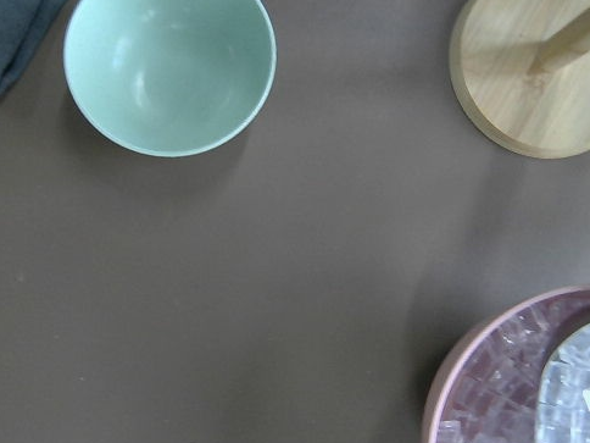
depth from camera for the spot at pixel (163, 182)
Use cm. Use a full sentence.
The spot at pixel (163, 182) is at a depth of 40.9 centimetres.
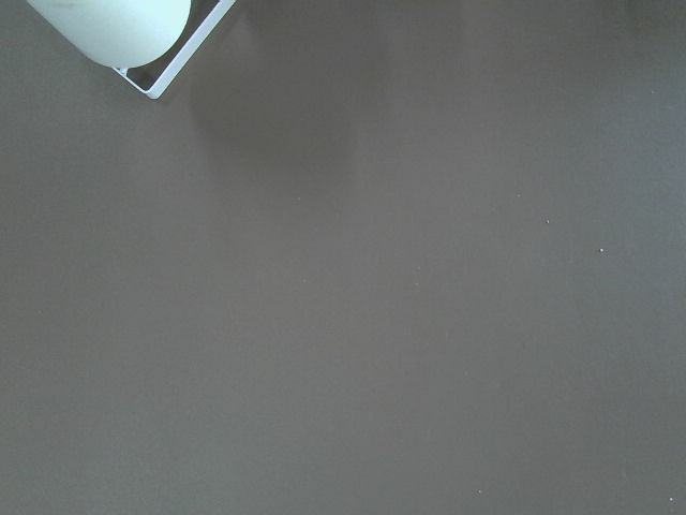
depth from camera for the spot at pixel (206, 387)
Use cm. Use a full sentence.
The spot at pixel (206, 387) is at a depth of 35.3 centimetres.
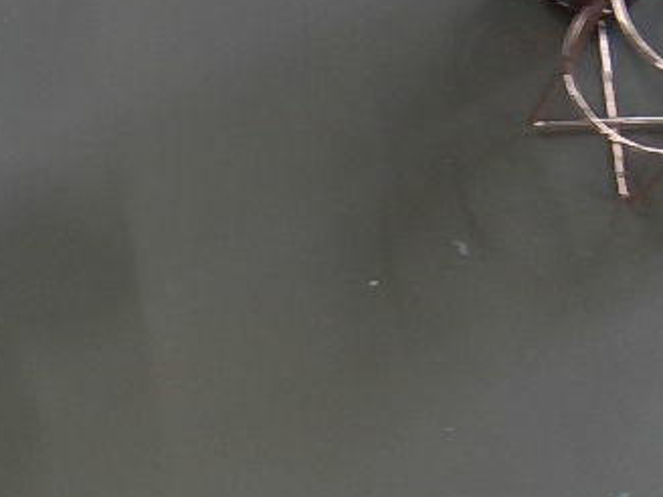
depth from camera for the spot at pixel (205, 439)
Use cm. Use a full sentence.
The spot at pixel (205, 439) is at a depth of 38.2 centimetres.
